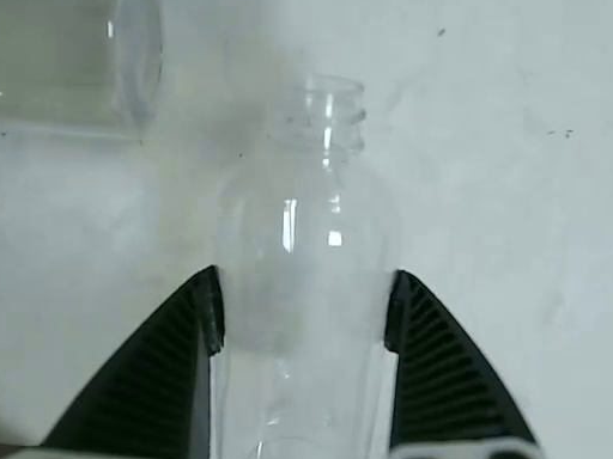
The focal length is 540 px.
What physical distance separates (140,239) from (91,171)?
25 mm

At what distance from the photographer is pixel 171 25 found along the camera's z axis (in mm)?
147

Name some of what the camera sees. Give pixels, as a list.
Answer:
- uncapped clear plastic bottle (307, 224)

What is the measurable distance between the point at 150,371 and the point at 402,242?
93mm

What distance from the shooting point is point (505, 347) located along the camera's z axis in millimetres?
184

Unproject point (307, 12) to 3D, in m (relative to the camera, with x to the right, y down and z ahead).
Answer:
(0.000, -0.058, 0.146)

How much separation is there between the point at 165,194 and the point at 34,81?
0.05m

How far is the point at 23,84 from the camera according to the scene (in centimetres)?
15.2

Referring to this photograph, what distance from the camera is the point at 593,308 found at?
0.18 meters

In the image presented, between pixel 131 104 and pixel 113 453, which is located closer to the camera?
pixel 113 453

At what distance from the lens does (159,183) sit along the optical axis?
16.4cm

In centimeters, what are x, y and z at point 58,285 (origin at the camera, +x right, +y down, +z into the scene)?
(-8.0, 1.8, 17.8)

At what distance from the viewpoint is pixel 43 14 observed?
0.14 metres

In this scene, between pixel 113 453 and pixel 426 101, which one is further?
pixel 426 101

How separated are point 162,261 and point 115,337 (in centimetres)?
3.4

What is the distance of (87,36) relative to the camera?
146 millimetres

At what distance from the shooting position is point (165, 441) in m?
0.09
